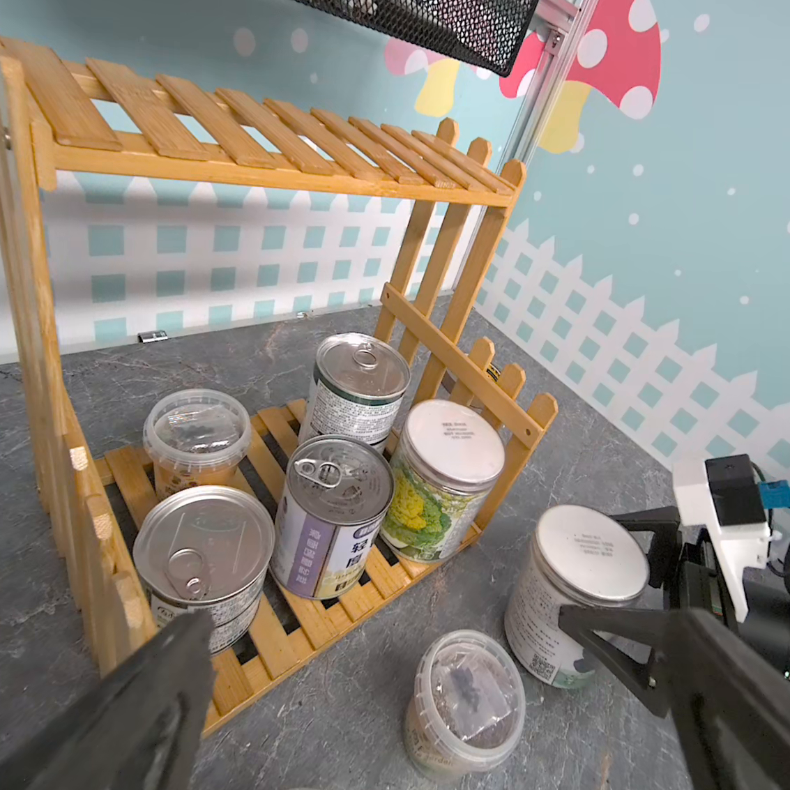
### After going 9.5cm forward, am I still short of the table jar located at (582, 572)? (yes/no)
Yes

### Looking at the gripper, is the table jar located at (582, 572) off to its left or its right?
right

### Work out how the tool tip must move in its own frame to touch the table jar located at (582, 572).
Right by 10.7cm, then down by 17.7cm, then forward by 17.5cm

